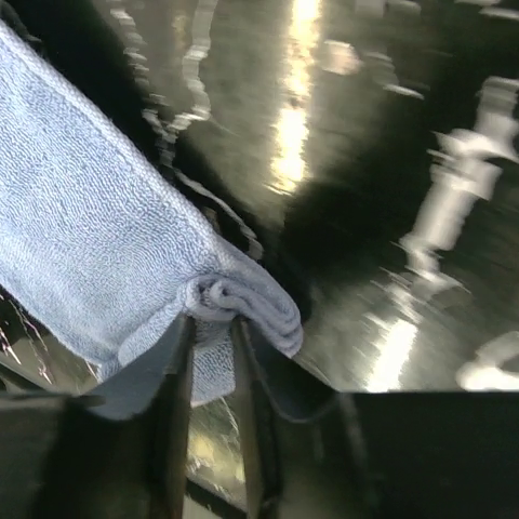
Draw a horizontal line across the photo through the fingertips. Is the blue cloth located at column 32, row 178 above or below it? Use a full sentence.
The blue cloth located at column 32, row 178 appears above the fingertips in the photo.
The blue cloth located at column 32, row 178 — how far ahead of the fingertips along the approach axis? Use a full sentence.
Along the gripper's pointing direction, the blue cloth located at column 32, row 178 lies ahead of the fingertips by 4.6 centimeters.
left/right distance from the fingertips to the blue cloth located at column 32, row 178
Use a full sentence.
The left/right displacement of the blue cloth located at column 32, row 178 relative to the tool tip is 6.8 centimeters left.
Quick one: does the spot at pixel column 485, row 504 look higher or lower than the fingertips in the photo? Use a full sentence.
The spot at pixel column 485, row 504 is lower in the photo.
